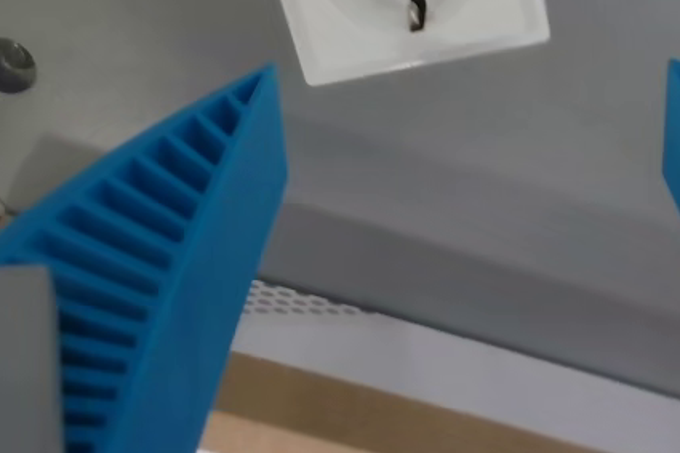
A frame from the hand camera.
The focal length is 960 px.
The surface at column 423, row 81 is 0 cm above the table.
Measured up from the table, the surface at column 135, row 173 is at 16 cm.
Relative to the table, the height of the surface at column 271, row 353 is 3 cm.
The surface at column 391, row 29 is 5 cm above the table.
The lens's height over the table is 26 cm.
